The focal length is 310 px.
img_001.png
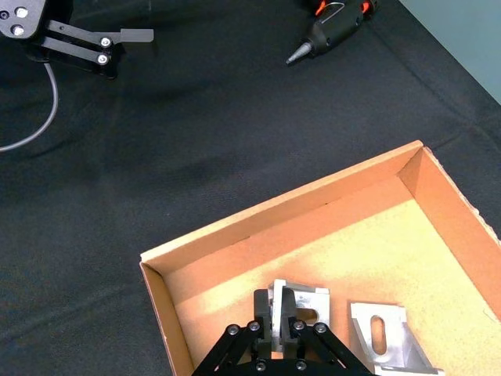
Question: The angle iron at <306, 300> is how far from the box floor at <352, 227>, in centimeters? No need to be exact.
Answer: 7

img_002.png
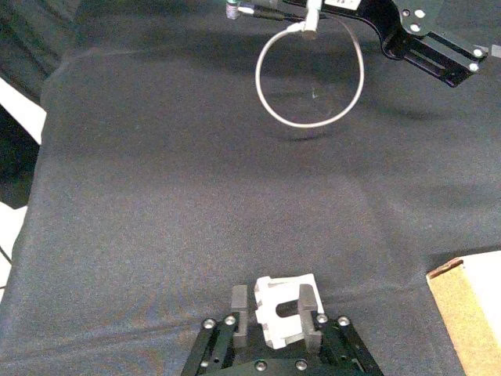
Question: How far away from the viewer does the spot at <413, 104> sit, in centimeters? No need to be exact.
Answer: 30

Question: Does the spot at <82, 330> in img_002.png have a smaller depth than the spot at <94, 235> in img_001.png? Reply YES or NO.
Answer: YES

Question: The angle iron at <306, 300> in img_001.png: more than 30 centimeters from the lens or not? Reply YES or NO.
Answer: NO

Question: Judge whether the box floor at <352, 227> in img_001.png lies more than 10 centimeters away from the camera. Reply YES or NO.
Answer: YES

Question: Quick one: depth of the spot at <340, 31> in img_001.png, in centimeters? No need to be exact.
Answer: 29

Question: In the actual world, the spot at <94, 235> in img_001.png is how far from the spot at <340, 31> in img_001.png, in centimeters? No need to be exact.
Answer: 28

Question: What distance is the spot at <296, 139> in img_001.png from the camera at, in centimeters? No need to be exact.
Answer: 26

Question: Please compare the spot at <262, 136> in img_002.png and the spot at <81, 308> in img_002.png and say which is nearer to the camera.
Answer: spot at <81, 308> in img_002.png

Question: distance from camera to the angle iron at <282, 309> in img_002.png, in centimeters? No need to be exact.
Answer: 19

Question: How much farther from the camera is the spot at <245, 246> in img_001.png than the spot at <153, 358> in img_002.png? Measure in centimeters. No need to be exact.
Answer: 4

